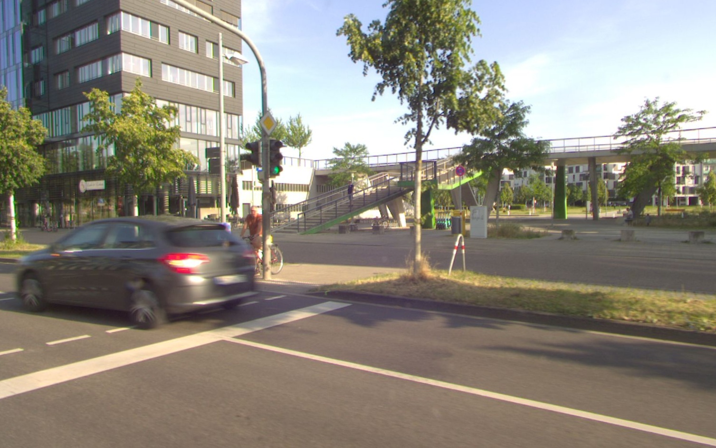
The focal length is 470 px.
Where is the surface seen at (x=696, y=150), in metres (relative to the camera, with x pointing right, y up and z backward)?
(27.06, 5.66, -36.56)

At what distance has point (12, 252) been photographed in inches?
650

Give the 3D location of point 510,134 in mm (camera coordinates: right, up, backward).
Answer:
(7991, 4535, -24242)

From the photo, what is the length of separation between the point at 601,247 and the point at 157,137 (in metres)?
16.4

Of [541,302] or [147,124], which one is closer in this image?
[541,302]

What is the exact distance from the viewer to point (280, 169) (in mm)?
10877

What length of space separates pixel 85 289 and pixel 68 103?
44.8m

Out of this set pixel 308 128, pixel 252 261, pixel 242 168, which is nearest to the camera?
pixel 252 261

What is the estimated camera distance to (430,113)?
30.0 feet

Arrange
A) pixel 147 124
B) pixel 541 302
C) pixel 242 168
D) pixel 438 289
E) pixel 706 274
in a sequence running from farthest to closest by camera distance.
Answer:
1. pixel 242 168
2. pixel 147 124
3. pixel 706 274
4. pixel 438 289
5. pixel 541 302

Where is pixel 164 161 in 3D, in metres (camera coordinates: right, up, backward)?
(-5.78, 1.79, -14.05)

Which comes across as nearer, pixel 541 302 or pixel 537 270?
pixel 541 302

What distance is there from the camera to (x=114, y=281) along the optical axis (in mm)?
6585

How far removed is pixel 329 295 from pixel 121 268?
11.8 ft

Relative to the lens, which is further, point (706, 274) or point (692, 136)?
point (692, 136)

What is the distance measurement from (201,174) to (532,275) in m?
38.3

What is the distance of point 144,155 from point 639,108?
3382cm

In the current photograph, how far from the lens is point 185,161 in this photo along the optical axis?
1551cm

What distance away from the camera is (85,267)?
6836 millimetres

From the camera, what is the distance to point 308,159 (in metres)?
58.0

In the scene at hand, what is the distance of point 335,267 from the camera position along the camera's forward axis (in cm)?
1388

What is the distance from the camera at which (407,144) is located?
9.50m

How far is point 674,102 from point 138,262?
36110 millimetres
